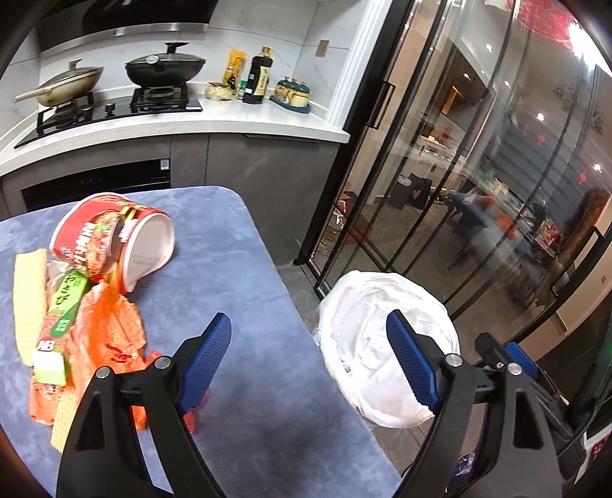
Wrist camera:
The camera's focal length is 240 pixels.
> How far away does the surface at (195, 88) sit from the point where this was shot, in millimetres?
820 mm.
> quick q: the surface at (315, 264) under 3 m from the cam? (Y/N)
Y.
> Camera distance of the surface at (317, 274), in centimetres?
128.8 cm.
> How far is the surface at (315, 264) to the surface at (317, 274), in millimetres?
59 mm.
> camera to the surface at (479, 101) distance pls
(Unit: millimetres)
432 mm.
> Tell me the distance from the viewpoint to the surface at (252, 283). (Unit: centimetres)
30.1 cm.
